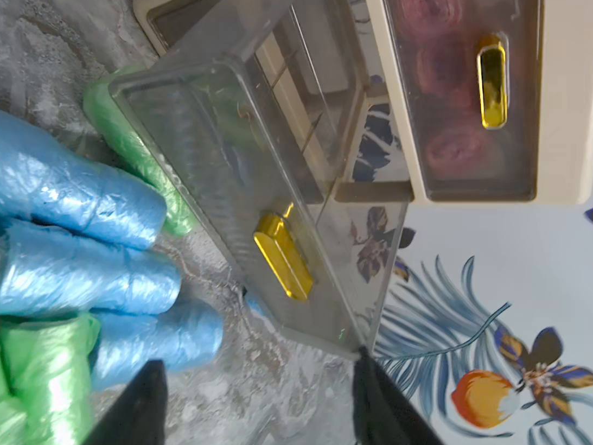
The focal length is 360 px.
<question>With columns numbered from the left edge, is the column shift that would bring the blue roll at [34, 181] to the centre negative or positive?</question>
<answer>positive</answer>
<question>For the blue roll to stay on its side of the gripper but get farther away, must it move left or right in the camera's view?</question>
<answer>left</answer>
